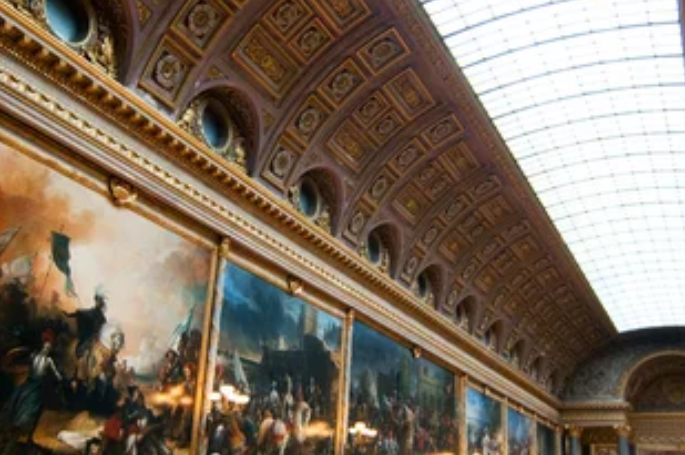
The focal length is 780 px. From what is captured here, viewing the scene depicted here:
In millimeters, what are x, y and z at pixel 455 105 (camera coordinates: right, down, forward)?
(2984, -3193, 20545)

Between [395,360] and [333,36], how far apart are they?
1047cm

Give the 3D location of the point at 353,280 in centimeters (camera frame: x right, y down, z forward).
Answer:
(31, 145, 2112)

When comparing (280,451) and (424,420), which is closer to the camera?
(280,451)

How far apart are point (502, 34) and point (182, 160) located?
29.8ft

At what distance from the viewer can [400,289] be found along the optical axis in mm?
23226

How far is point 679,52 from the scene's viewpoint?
1981cm

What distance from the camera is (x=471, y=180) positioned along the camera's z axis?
24.1 metres

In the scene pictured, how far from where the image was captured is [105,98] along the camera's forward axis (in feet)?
43.3

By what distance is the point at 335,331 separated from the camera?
20.1m

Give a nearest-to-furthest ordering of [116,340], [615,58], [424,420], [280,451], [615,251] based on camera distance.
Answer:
[116,340], [280,451], [615,58], [424,420], [615,251]

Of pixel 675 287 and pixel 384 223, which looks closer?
pixel 384 223

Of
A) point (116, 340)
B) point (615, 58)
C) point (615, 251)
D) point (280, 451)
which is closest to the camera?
point (116, 340)

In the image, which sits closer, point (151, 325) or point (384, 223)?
point (151, 325)

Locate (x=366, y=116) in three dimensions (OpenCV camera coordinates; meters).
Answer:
(0.62, -2.73, 19.41)

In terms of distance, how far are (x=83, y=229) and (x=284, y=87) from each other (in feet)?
20.8

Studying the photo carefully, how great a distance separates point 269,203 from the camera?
17117 mm

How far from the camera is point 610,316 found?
4012 centimetres

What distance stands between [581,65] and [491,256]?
30.9 ft

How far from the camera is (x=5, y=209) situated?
11435mm

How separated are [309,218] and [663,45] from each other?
10.0 m

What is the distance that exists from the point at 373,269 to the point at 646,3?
958cm

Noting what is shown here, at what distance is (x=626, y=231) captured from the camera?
3155 centimetres
